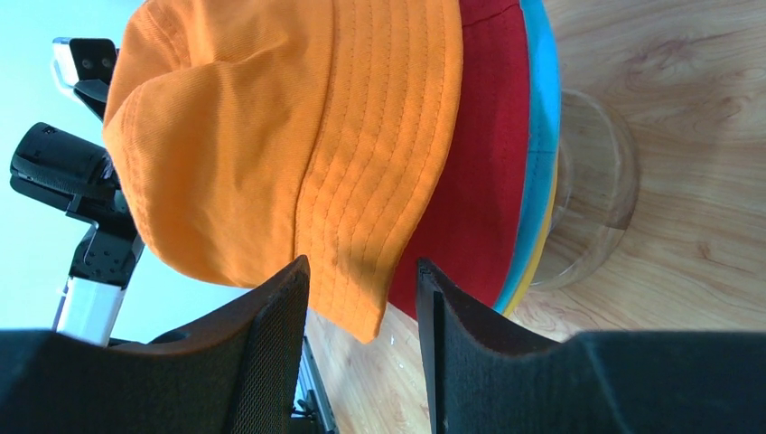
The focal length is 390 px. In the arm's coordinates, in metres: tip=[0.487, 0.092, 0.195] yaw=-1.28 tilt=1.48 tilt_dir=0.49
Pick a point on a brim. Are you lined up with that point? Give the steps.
Brim: at (463, 237)
Going straight down, the gripper lands at: (373, 267)
Error right in the image: about 0.005 m
Error up in the image: about 0.018 m
Image right, in the arm's axes = (cos(yaw), sin(yaw)) = (cos(-1.28), sin(-1.28)) = (0.287, -0.958)
Image up, in the arm's axes = (-sin(yaw), cos(yaw)) = (0.958, 0.287)
Move = error right * image right + error up * image up = 0.005 * (0.287, -0.958) + 0.018 * (0.958, 0.287) = (0.019, 0.000) m
Target = tip + move = (0.487, 0.092) + (0.019, 0.000) = (0.506, 0.092) m
Distance to move = sqrt(0.019^2 + 0.000^2) = 0.019 m
Lined up (within 0.02 m)? 0.019 < 0.02, so yes
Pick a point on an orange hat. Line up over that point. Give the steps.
Orange hat: at (283, 104)
Going straight down, the gripper lands at: (373, 267)
Error right in the image: about 0.008 m, ignoring height (the point only appears left of the landing spot because of the viewpoint)
Error up in the image: about 0.059 m
Image right, in the arm's axes = (cos(yaw), sin(yaw)) = (cos(-1.28), sin(-1.28)) = (0.287, -0.958)
Image up, in the arm's axes = (-sin(yaw), cos(yaw)) = (0.958, 0.287)
Move = error right * image right + error up * image up = 0.008 * (0.287, -0.958) + 0.059 * (0.958, 0.287) = (0.059, 0.009) m
Target = tip + move = (0.487, 0.092) + (0.059, 0.009) = (0.546, 0.101) m
Distance to move = sqrt(0.059^2 + 0.009^2) = 0.060 m
Lined up before moving (within 0.02 m)? 0.060 >= 0.02, so no
